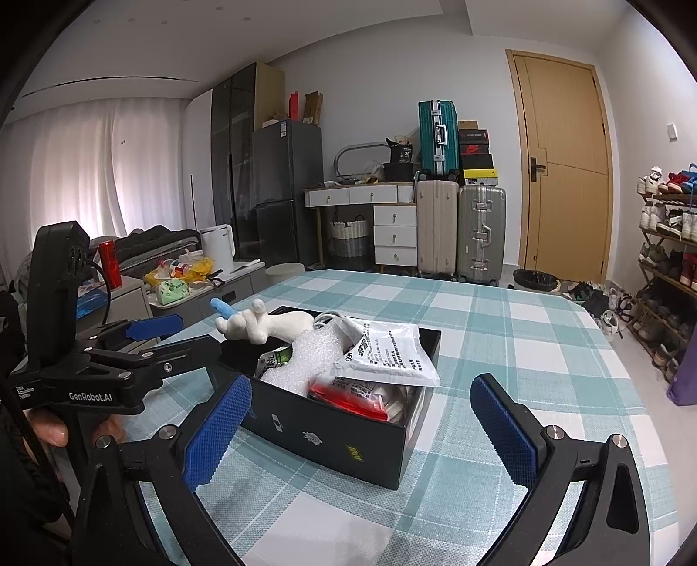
<question>Would you say the red packet seen at (348,393) lies more than 40 cm from where the camera is? (yes/no)</question>
<answer>no</answer>
<question>How far into the scene is the spot at (502,285), counting from the camera?</question>
<answer>It's about 176 cm away.</answer>
<question>I want the depth gap: how far behind the spot at (296,138) is the spot at (244,228)?</question>
<answer>63 cm.</answer>
<question>What is the distance between the camera and the spot at (384,412)?</question>
<answer>Roughly 15 cm from the viewpoint.</answer>
<question>depth of the spot at (151,275)</question>
<answer>Close to 89 cm.</answer>
<question>Find the distance between the spot at (500,265) and the camera.</question>
<answer>It's about 170 cm away.</answer>
<question>Along the viewing direction, how far away is the spot at (530,107)?</question>
<answer>146 cm or so.</answer>
